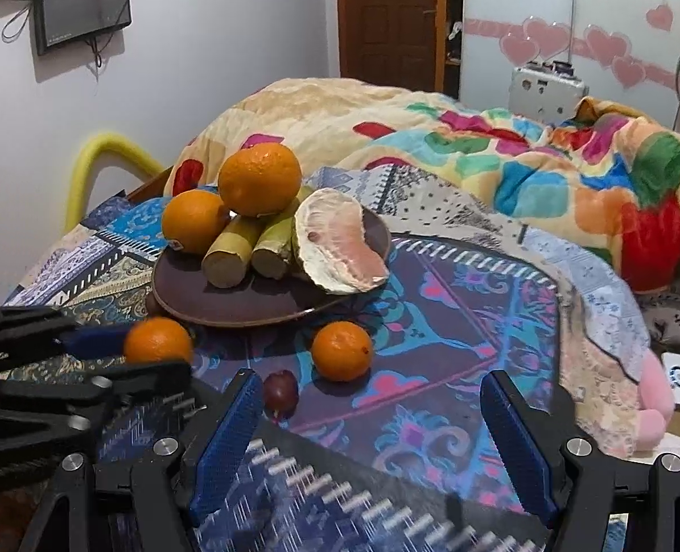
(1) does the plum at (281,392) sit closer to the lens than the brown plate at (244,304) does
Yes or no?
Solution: yes
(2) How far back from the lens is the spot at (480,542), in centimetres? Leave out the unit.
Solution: 11.0
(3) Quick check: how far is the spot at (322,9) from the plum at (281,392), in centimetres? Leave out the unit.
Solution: 292.6
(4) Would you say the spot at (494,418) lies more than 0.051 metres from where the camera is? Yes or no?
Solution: yes
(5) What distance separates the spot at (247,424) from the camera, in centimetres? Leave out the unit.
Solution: 9.4
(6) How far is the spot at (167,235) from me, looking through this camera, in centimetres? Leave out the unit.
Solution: 26.8
